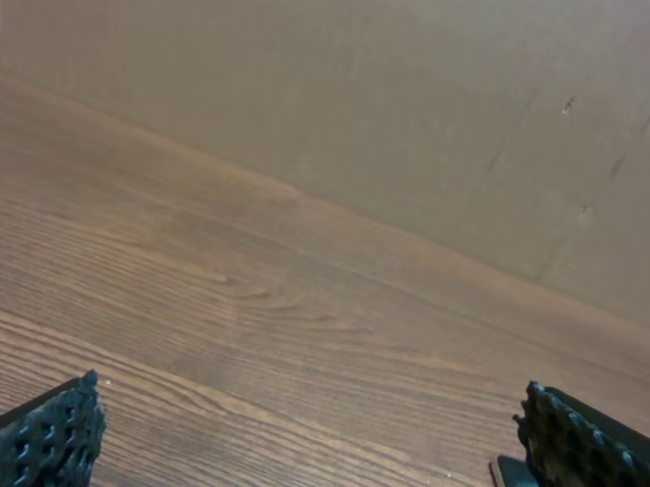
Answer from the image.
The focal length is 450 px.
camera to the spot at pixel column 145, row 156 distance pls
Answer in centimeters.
Around 54 cm.
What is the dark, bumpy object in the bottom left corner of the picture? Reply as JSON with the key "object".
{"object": "gripper finger"}
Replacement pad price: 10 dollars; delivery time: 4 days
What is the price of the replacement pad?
10 dollars
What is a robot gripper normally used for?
It is used for grasping and holding objects.
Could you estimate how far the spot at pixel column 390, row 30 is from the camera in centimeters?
I'd say 53 cm.
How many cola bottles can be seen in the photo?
None
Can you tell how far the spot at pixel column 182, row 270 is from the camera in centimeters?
38 cm from the camera.
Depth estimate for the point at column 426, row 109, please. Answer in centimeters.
Looks like 57 cm.
